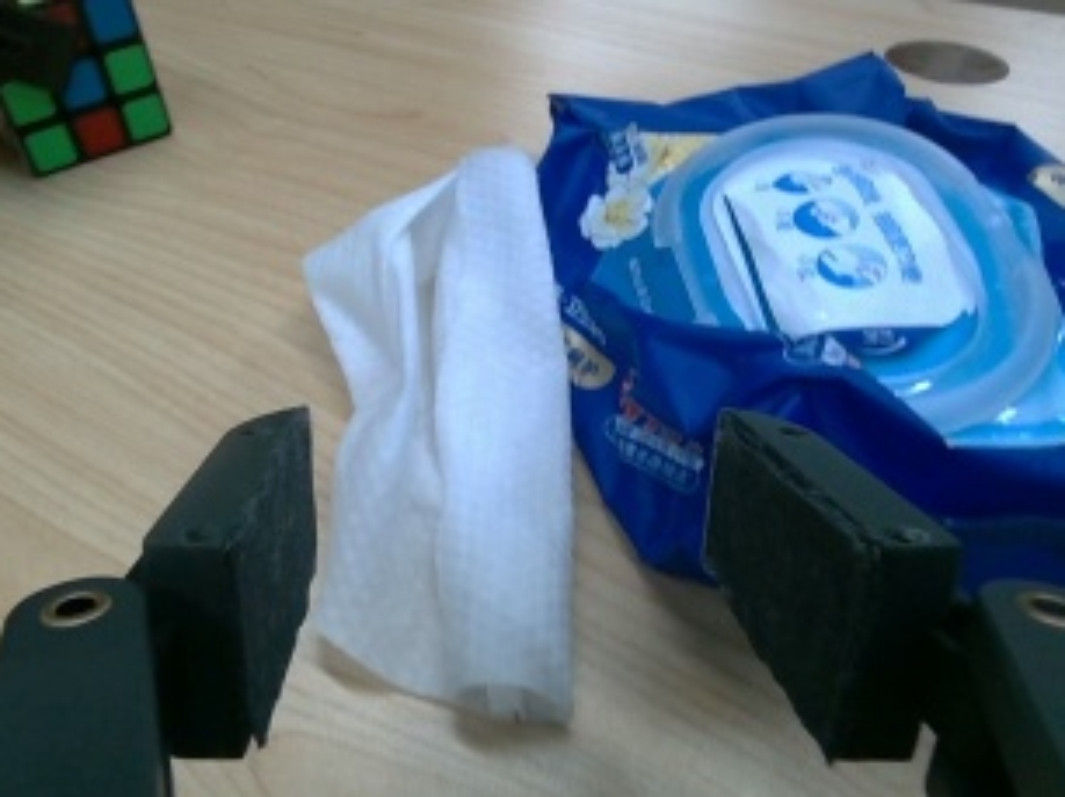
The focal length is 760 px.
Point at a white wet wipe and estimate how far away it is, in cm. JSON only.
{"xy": [464, 433], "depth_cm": 16.7}
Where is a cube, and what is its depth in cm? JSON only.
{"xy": [81, 88], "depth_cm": 27.4}
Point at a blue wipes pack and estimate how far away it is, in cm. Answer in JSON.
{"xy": [843, 276], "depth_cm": 16.7}
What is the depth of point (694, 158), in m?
0.204
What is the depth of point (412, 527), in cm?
15.8
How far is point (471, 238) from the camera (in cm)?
19.5
